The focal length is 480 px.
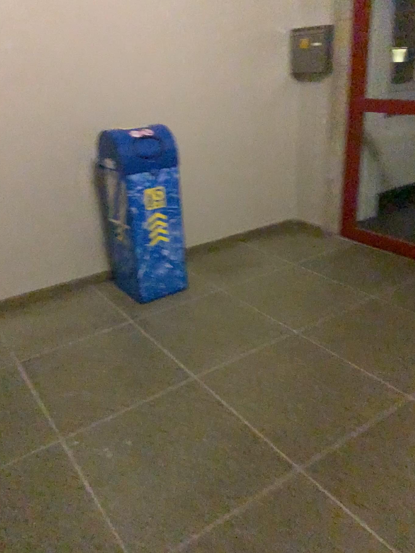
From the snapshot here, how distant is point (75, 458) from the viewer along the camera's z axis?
195cm

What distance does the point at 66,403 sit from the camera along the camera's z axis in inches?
88.7

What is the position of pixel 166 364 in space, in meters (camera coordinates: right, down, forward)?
(-0.21, 0.46, 2.50)

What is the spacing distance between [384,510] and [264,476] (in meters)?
0.42

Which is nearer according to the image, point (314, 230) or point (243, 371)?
point (243, 371)

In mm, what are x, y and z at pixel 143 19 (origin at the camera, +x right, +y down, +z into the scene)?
(-421, -1695, 3140)

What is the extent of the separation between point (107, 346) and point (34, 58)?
1.76 meters

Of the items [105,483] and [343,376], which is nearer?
[105,483]

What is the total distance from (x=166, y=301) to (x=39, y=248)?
3.02 ft

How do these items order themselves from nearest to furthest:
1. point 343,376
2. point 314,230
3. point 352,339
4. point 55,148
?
point 343,376 → point 352,339 → point 55,148 → point 314,230

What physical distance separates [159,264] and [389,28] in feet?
7.98

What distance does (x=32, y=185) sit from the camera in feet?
10.1

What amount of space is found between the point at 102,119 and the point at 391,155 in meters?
2.43

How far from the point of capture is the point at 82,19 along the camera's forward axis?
115 inches

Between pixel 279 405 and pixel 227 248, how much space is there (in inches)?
76.4

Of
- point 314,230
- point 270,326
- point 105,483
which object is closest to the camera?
point 105,483

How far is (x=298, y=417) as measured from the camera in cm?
208

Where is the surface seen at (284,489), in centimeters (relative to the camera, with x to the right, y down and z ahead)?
(27, 76, 173)

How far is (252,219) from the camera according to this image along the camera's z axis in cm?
404

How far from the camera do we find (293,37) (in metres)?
3.57

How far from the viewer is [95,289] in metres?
3.37

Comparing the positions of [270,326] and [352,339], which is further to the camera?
[270,326]

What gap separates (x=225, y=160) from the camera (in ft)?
12.3
